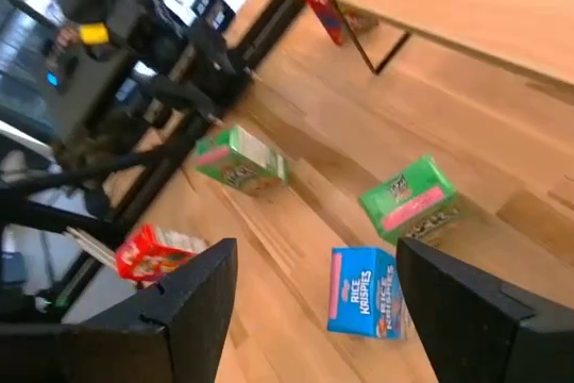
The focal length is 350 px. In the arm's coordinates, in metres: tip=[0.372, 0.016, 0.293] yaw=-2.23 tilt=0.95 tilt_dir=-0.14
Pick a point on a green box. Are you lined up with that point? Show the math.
Green box: pixel (409, 202)
Going straight down, the gripper lands at: (473, 315)
Error right in the picture ≈ -0.013 m
Error up in the picture ≈ 0.081 m
Picture right, in the arm's axes = (cos(yaw), sin(yaw)) = (cos(-2.23), sin(-2.23)) = (-0.612, -0.790)
Picture up, in the arm's axes = (-sin(yaw), cos(yaw)) = (0.790, -0.612)
Move = error right × picture right + error up × picture up = -0.013 × (-0.612, -0.790) + 0.081 × (0.790, -0.612) = (0.072, -0.039) m
Goal = tip + move = (0.372, 0.016) + (0.072, -0.039) = (0.444, -0.023) m
Distance to move = √(0.072² + (-0.039)²) = 0.082 m
Lined up (within 0.02 m)? 0.082 ≥ 0.02, so no
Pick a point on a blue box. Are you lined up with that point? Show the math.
Blue box: pixel (367, 289)
Going straight down, the gripper lands at: (473, 315)
Error right in the picture ≈ -0.057 m
Error up in the picture ≈ 0.014 m
Picture right, in the arm's axes = (cos(yaw), sin(yaw)) = (cos(-2.23), sin(-2.23)) = (-0.612, -0.790)
Picture up, in the arm's axes = (-sin(yaw), cos(yaw)) = (0.790, -0.612)
Move = error right × picture right + error up × picture up = -0.057 × (-0.612, -0.790) + 0.014 × (0.790, -0.612) = (0.046, 0.036) m
Goal = tip + move = (0.372, 0.016) + (0.046, 0.036) = (0.418, 0.052) m
Distance to move = √(0.046² + 0.036²) = 0.058 m
Lined up (within 0.02 m)? 0.058 ≥ 0.02, so no
